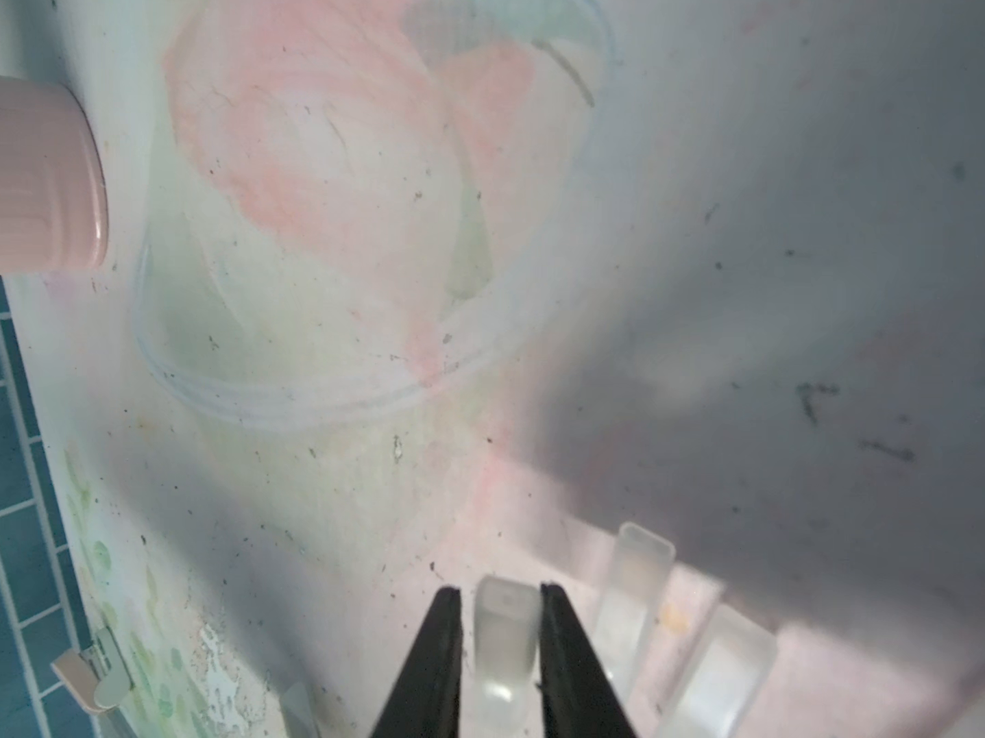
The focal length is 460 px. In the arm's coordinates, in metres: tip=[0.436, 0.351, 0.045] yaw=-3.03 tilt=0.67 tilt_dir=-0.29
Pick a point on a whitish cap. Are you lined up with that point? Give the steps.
Whitish cap: pixel (505, 634)
Where the gripper would land if it went straight down: (554, 536)
Gap right in the picture ≈ 0.007 m, ignoring height (the point only appears left of the landing spot because of the viewpoint)
Gap up in the picture ≈ 0.001 m
Picture right, in the arm's axes = (cos(yaw), sin(yaw)) = (cos(-3.03), sin(-3.03)) = (-0.994, -0.111)
Picture up, in the arm's axes = (-sin(yaw), cos(yaw)) = (0.111, -0.994)
Move = gap right · picture right + gap up · picture up = 0.007 · (-0.994, -0.111) + 0.001 · (0.111, -0.994) = (-0.007, -0.002) m
Target = tip + move = (0.436, 0.351) + (-0.007, -0.002) = (0.429, 0.349) m
Distance to move = √((-0.007)² + (-0.002)²) = 0.007 m
Lined up (within 0.02 m)? 0.007 < 0.02, so yes
